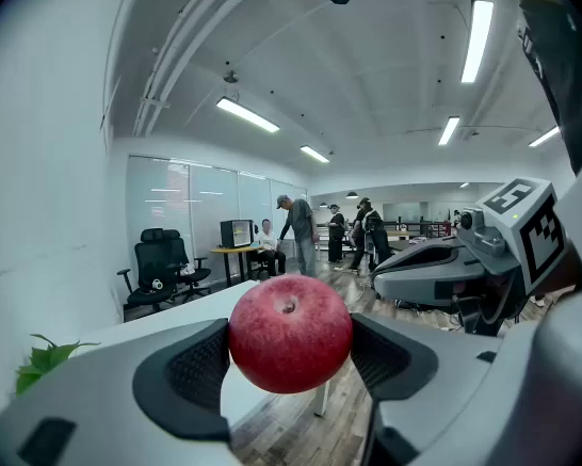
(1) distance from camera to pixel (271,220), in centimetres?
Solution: About 420.4 cm
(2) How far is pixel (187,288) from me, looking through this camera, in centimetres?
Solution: About 231.1 cm
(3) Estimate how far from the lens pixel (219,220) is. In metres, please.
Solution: About 3.014 m
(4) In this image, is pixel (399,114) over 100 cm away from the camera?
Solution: Yes
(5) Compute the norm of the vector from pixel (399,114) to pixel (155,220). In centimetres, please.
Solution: About 543.2 cm
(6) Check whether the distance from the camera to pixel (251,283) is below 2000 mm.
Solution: Yes
